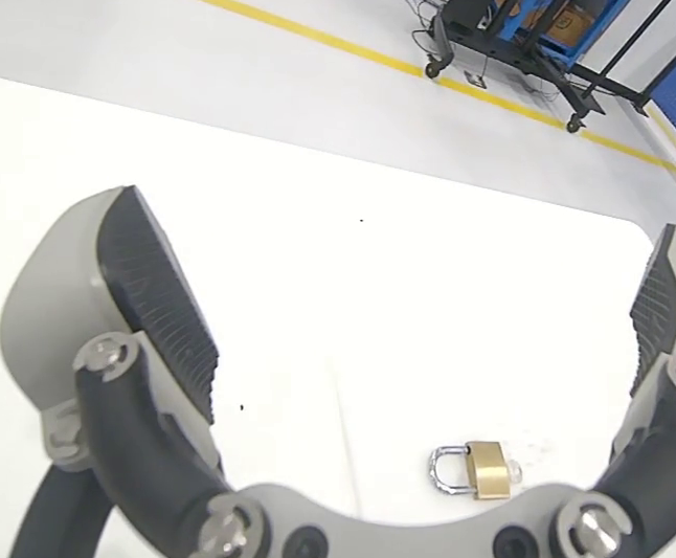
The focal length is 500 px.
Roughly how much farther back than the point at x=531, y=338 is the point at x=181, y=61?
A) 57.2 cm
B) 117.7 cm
B
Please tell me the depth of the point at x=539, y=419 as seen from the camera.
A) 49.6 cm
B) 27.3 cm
A
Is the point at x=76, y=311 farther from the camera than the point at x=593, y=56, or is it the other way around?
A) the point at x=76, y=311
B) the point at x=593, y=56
B
